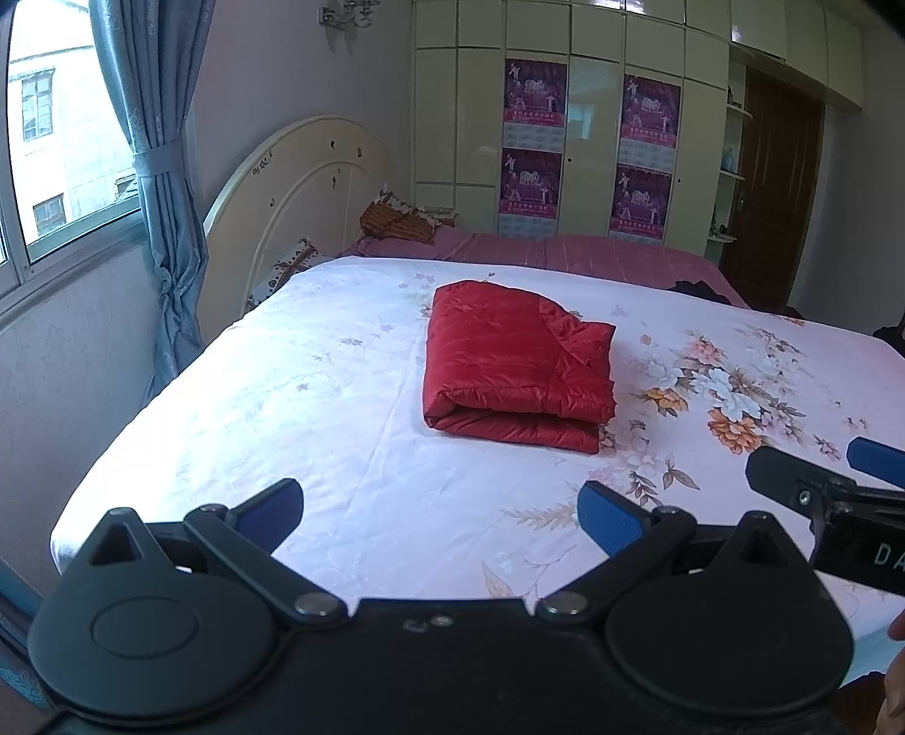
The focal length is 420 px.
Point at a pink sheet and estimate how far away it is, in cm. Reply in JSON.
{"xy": [593, 254], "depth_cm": 193.5}
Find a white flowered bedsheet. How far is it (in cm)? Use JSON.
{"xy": [283, 406], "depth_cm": 50.9}
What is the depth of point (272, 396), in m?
0.526
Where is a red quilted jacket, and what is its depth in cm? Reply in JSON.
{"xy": [517, 367], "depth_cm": 45.7}
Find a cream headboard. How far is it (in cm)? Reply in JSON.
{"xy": [293, 209], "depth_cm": 140.3}
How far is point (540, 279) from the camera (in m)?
0.941
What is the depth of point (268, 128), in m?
1.218
